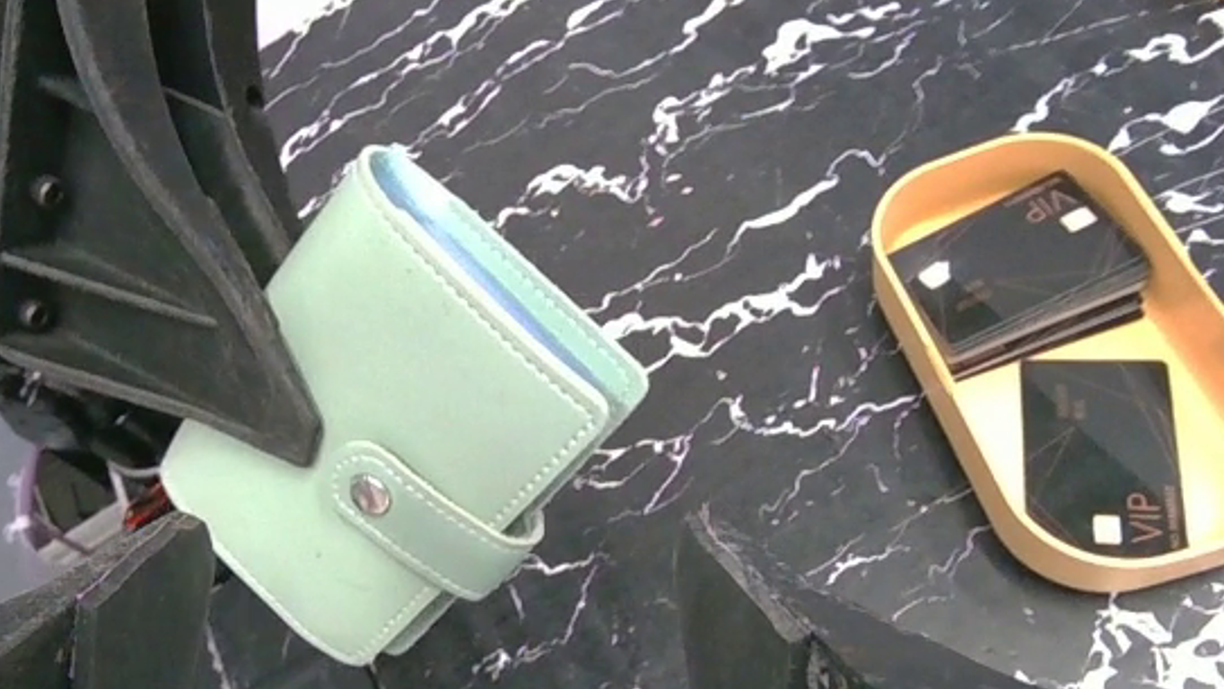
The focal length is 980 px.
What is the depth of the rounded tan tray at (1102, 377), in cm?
39.4
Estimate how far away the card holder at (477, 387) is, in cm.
20.8
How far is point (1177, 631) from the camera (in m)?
0.35
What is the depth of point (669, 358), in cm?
47.0
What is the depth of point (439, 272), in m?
0.19
